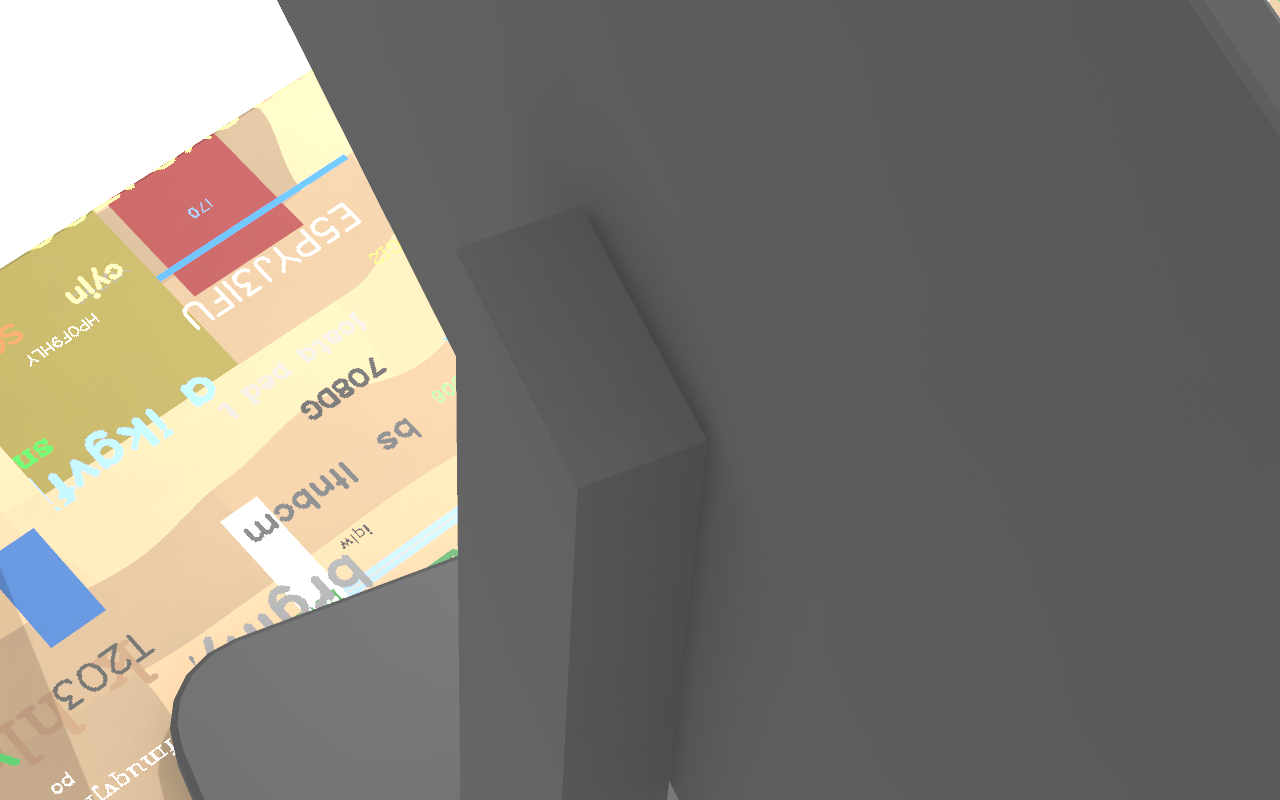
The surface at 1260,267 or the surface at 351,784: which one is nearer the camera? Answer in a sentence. It looks like the surface at 1260,267 is nearer.
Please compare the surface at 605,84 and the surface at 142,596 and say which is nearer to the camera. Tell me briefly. Going with the surface at 605,84.
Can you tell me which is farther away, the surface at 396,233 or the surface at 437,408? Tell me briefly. Probably the surface at 437,408.
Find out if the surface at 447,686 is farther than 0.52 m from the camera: Yep
